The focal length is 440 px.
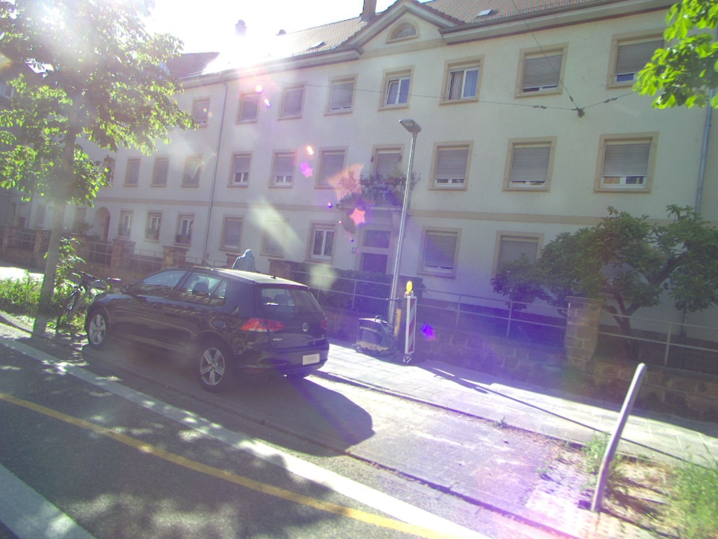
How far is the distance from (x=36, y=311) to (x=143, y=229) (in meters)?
17.8

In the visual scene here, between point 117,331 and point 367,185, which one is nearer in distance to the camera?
point 117,331

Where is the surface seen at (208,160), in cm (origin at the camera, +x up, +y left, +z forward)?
(533, 759, 2289)

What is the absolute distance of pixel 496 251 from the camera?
14533mm

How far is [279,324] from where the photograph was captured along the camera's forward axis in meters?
5.47

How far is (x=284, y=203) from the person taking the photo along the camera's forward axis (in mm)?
19827

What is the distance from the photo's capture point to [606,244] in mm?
9344

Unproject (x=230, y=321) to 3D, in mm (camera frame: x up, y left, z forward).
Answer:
(-613, 1554, 5428)

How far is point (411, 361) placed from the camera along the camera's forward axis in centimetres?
828

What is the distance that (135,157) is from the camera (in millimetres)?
26519

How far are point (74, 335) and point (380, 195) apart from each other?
1074cm

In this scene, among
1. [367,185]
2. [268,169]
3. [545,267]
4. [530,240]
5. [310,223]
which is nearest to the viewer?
[545,267]

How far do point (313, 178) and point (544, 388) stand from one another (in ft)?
45.3

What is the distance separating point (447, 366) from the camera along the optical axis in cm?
858

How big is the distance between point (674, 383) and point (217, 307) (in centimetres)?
699

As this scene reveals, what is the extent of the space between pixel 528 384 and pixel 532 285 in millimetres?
3126

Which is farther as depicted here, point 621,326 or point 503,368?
point 621,326

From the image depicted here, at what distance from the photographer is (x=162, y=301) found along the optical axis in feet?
20.3

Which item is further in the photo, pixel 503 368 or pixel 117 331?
pixel 503 368

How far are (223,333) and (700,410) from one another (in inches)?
279

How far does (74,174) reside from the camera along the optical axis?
10020 mm

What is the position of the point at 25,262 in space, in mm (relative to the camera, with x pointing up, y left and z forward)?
(273, 14128, 19298)

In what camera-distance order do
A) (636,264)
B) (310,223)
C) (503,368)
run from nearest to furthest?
1. (503,368)
2. (636,264)
3. (310,223)
